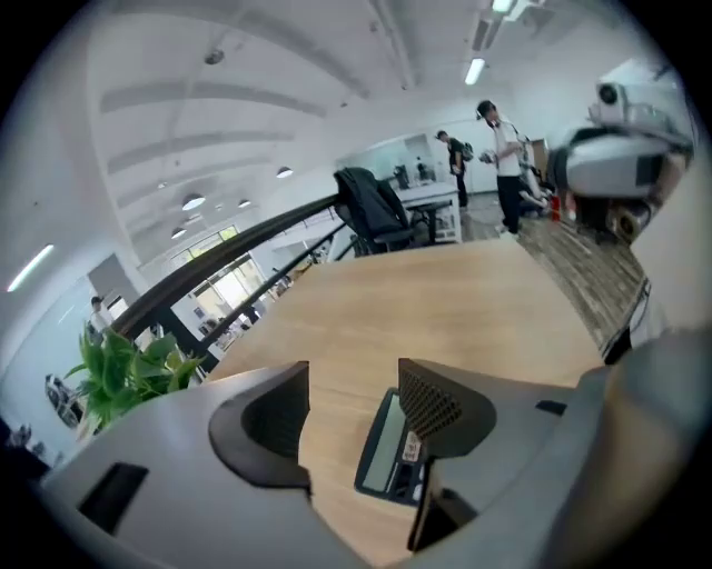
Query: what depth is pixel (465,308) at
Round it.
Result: approximately 0.3 m
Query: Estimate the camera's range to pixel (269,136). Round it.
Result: approximately 4.1 m
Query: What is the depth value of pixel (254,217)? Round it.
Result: approximately 7.8 m
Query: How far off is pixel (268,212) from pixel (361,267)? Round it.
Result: approximately 8.9 m
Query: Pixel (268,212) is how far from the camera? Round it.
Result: approximately 7.6 m
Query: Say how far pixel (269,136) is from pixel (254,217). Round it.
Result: approximately 4.7 m
